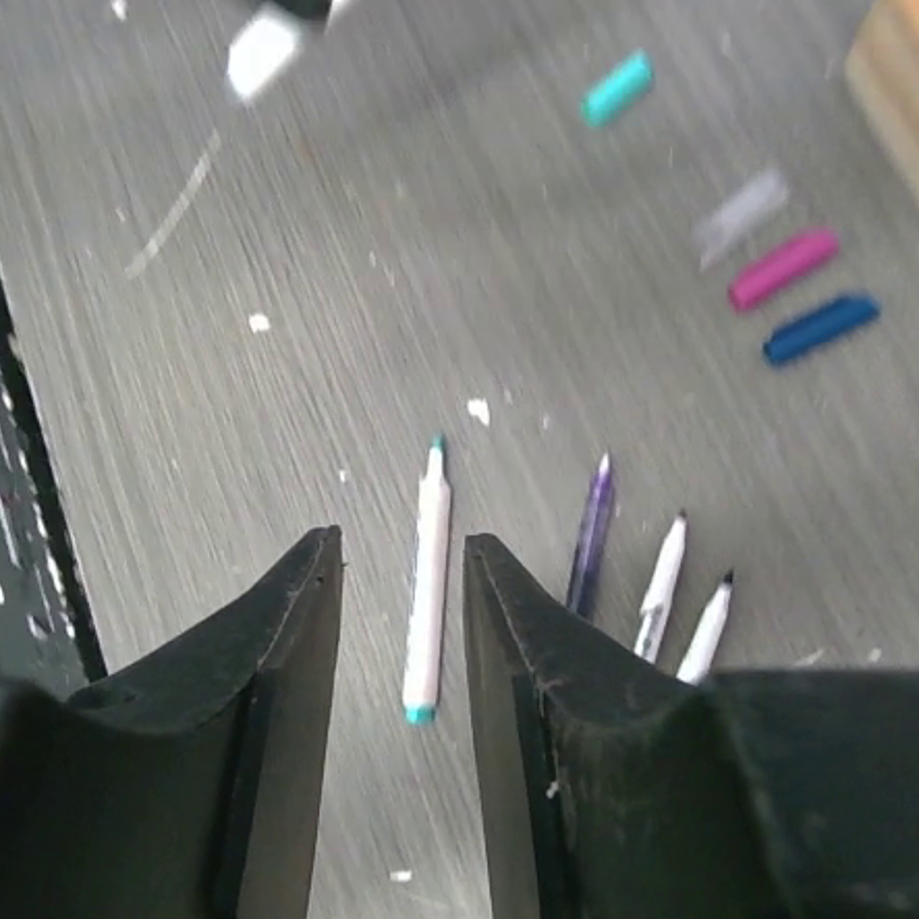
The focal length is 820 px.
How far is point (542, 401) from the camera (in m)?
0.331
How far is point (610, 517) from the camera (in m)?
0.318
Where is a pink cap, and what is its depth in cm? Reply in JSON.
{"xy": [799, 256], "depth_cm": 30.8}
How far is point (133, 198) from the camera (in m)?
0.386
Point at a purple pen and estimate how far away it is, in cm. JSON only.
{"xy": [596, 519], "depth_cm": 31.3}
